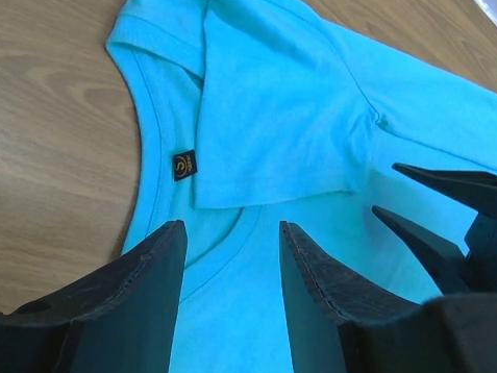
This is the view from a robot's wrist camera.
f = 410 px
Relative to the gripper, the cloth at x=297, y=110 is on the right.
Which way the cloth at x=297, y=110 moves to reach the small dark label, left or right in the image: left.
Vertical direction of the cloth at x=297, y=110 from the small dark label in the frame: up
